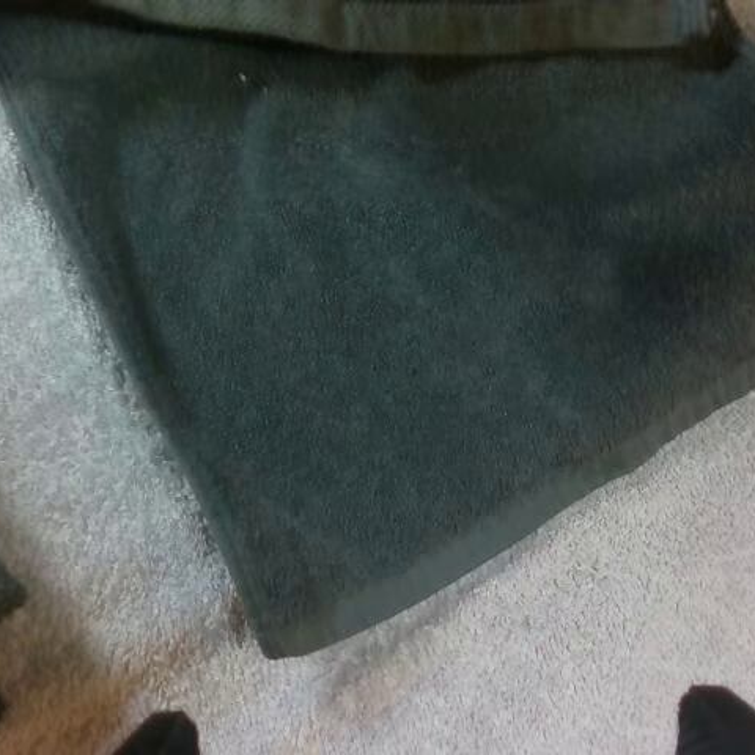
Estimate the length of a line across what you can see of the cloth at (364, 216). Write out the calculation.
Real size ≈ 25.4 cm
Opposite edges: (118, 338), (733, 35)
Apparent size = sqrt((733 - 118)^2 + (338 - 35)^2) = 686 px
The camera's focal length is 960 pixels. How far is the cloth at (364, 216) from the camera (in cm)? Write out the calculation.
Depth = focal length * real size / apparent size = 960 * 25.4 / 686 = 35.5 cm
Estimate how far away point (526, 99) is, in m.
0.346
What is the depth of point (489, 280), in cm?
33.6
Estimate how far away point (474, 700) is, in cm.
31.6
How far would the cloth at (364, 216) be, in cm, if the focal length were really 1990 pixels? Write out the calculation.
Depth = focal length * real size / apparent size = 1990 * 25.4 / 686 = 73.7 cm
